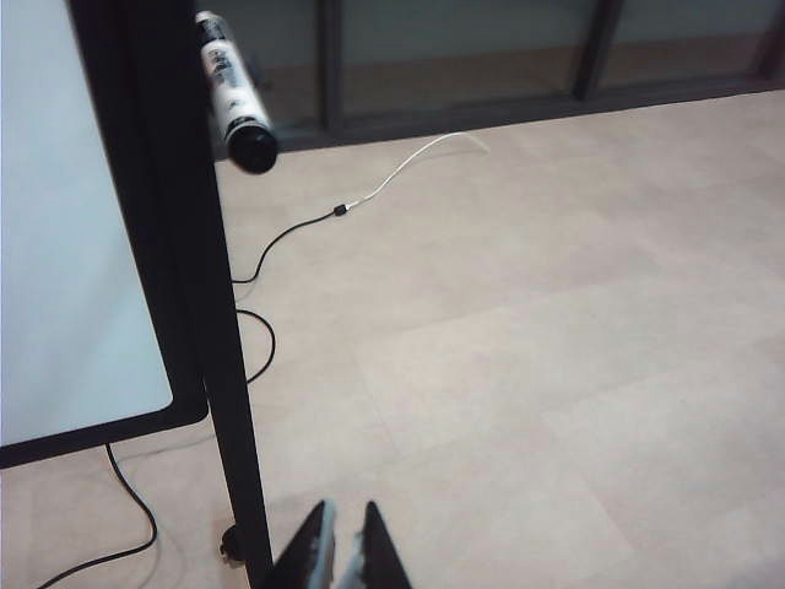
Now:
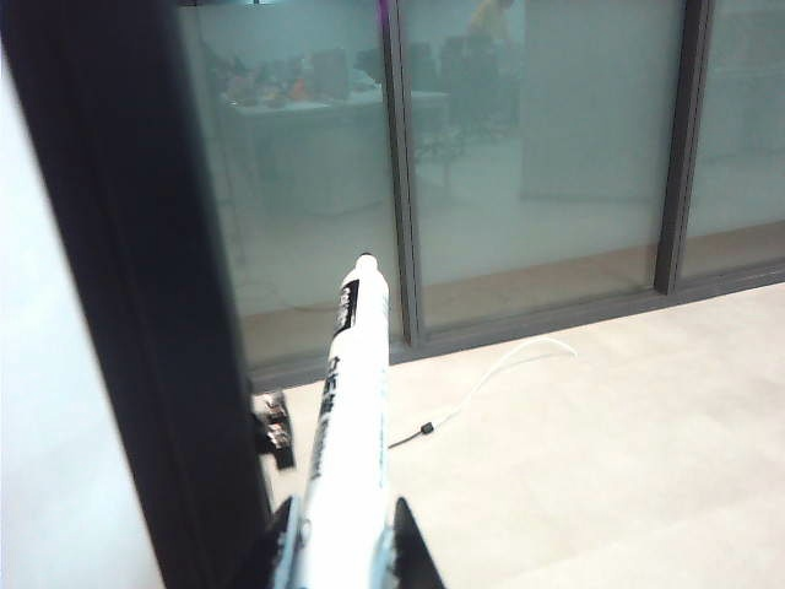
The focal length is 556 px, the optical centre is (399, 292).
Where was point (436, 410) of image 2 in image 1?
[349, 194]
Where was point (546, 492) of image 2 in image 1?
[446, 268]
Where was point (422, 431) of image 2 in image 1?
[335, 212]
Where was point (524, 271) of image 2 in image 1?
[450, 61]
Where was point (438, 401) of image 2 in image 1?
[353, 187]
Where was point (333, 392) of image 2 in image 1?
moved
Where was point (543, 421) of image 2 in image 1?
[451, 209]
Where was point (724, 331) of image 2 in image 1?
[627, 141]
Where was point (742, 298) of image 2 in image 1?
[651, 113]
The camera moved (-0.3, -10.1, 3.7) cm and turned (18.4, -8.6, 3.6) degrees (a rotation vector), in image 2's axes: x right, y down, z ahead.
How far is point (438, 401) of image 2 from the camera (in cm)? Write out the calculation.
Same point in image 1: (353, 187)
Lens distortion: small
Corrected for the turn = (353, 187) rotated by (-18.4, 8.6, -3.6) degrees = (437, 368)
Shift in y = 368 - 401 = -33 px
Pixels from centre = 368 - 292 = 76 px
Depth = (focal length × move down - pixels from centre × move ahead) / shift = (556 × (-10.1) - 76 × 3.7) / (-33) = (-5615.6 - 281.2) / (-33) = -5896.8 / (-33) = 178.7 cm
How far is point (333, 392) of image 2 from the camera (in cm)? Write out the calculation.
Same point in image 1: it moved, so can't triangulate
Estimated depth ≈ 12.4 cm
